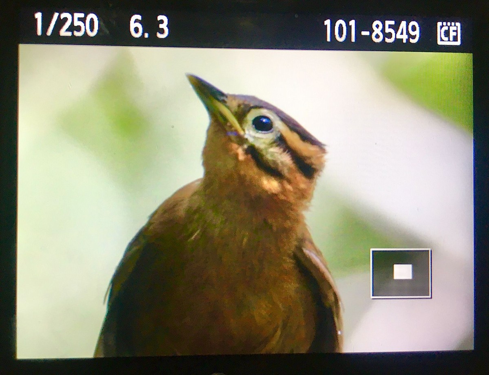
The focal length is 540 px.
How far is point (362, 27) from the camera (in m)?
0.076
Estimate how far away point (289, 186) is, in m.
0.074
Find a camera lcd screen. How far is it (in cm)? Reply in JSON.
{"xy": [163, 141], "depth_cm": 7.4}
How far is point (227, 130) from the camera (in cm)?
7.3
